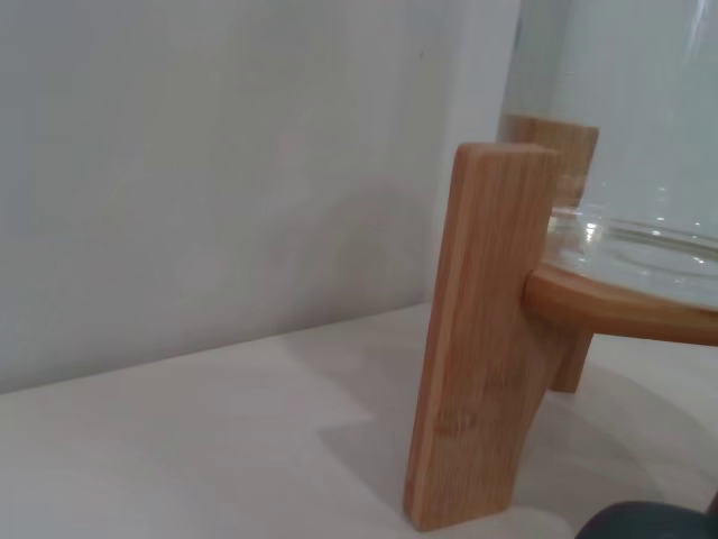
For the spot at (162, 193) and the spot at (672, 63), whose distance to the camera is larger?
spot at (162, 193)

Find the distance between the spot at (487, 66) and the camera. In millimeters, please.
459

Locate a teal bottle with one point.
Not found

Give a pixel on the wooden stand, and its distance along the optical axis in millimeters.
(482, 337), 233 millimetres

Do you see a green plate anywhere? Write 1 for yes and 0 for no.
0

